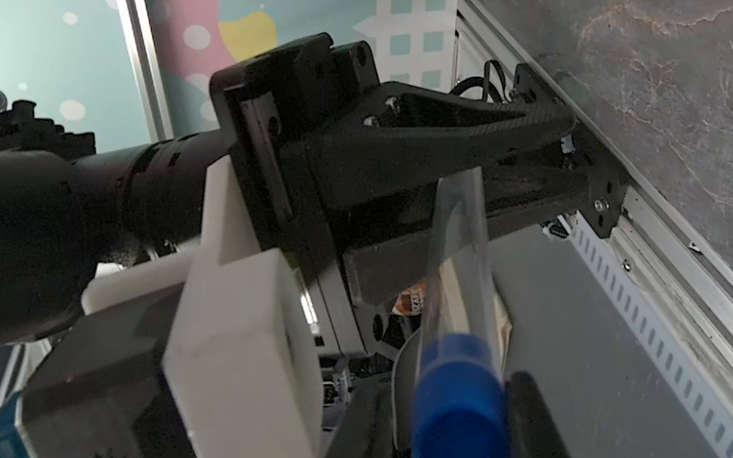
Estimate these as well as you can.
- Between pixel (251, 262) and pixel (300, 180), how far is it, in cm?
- 5.9 cm
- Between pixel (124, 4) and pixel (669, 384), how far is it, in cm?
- 65.7 cm
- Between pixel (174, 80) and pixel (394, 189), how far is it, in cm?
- 64.7 cm
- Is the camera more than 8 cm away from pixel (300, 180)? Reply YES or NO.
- YES
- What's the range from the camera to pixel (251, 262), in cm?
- 12.4 cm
